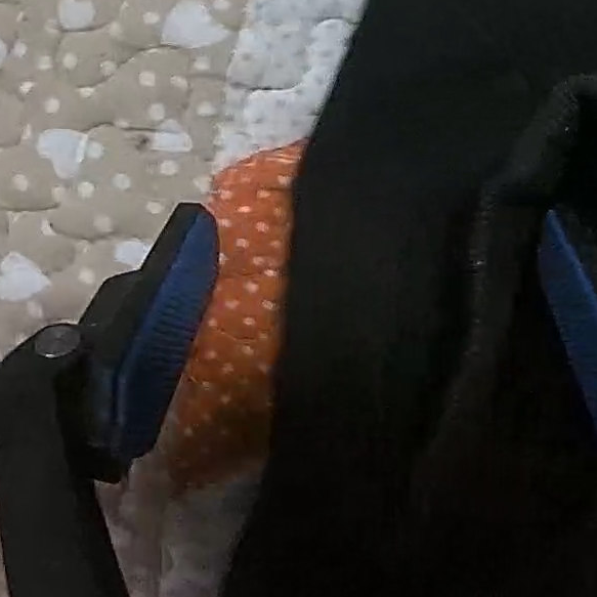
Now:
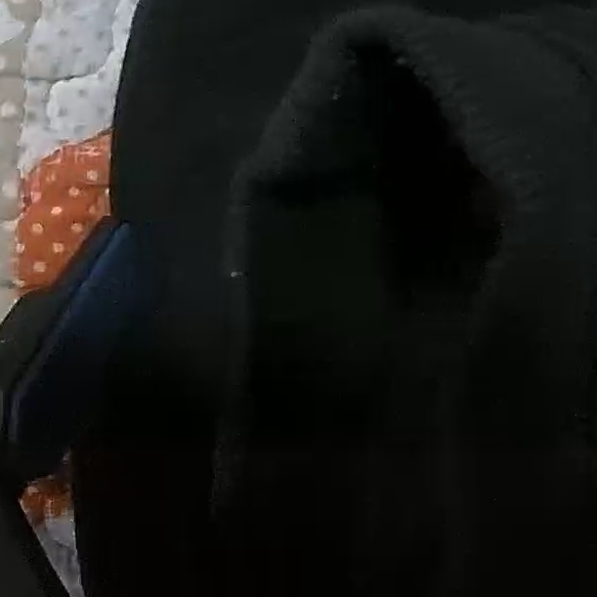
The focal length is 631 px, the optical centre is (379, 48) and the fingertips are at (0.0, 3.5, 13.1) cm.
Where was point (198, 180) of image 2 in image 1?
[386, 204]
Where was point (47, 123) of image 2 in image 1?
[243, 127]
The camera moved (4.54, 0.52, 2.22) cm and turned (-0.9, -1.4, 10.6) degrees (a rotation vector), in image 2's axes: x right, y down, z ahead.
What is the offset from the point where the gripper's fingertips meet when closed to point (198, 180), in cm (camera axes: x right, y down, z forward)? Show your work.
Same point in image 1: (386, 204)
Lens distortion: small
Corrected for the turn = (386, 204) rotated by (0.9, 1.4, -10.6) degrees = (429, 188)
Parallax in x = 429 − 198 = 231 px
Pixels from centre = 429 − 379 = 50 px
Depth = (focal length × move right − pixels from centre × move ahead) ÷ parallax = (631 × 4.54 − 50 × 2.22) ÷ 231 = (2864.74 − 111) ÷ 231 = 2753.74 ÷ 231 = 11.9 cm
Right of the camera ≈ -3.6 cm
Down from the camera ≈ 2.6 cm
Offset = (right, down, depth) − fingertips = (-3.6, 2.6, 11.9) − (0.0, 3.5, 13.1) = (-3.6, -0.9, -1.2) cm
Would the fingertips close on that exact spot? maybe
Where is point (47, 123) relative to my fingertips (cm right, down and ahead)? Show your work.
Same point in image 1: (243, 127)
Lens distortion: too large to triangulate
Estimated depth ≈ 11.6 cm
Right of the camera ≈ -6.8 cm
Down from the camera ≈ 1.5 cm
Offset = (right, down, depth) − fingertips = (-6.8, 1.5, 11.6) − (0.0, 3.5, 13.1) = (-6.8, -2.0, -1.5) cm
Would the fingertips close on that exact spot? no
